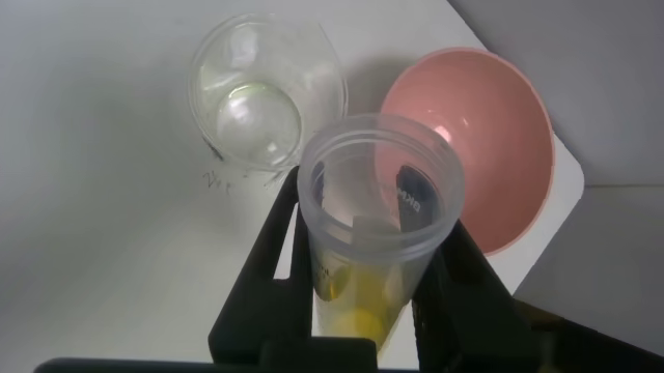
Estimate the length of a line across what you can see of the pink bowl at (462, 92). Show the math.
Actual span ≈ 14.3 cm
Opposite edges: (427, 56), (538, 212)
Span in the image = √((538 - 427)² + (212 - 56)²) = 191 px
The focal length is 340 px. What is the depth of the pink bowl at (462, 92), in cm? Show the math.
Depth = focal length × actual span / span in the image = 340 × 14.3 / 191 = 25.5 cm
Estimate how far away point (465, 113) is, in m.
0.283
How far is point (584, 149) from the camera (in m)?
0.344
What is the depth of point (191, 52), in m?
0.258
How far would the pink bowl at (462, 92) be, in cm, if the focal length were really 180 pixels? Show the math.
Depth = focal length × actual span / span in the image = 180 × 14.3 / 191 = 13.5 cm
